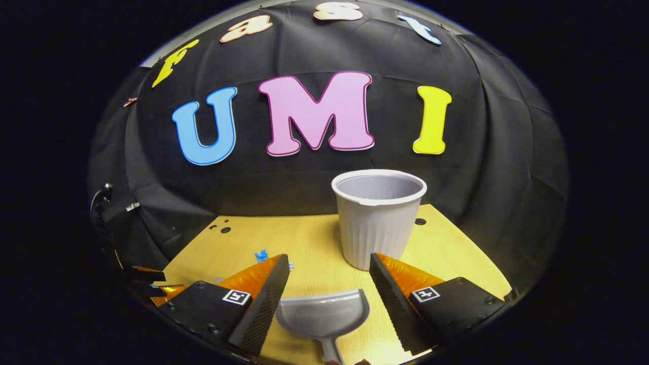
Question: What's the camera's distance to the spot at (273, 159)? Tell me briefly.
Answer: The spot at (273, 159) lies at roughly 546 millimeters from the camera.

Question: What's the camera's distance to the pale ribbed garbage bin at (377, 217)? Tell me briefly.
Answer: The pale ribbed garbage bin at (377, 217) lies at roughly 294 millimeters from the camera.

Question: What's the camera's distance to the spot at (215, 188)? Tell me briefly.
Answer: The spot at (215, 188) lies at roughly 588 millimeters from the camera.

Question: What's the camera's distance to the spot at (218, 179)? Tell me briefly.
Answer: The spot at (218, 179) lies at roughly 569 millimeters from the camera.

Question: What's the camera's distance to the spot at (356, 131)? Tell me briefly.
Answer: The spot at (356, 131) lies at roughly 507 millimeters from the camera.

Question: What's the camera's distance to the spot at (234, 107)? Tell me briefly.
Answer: The spot at (234, 107) lies at roughly 447 millimeters from the camera.

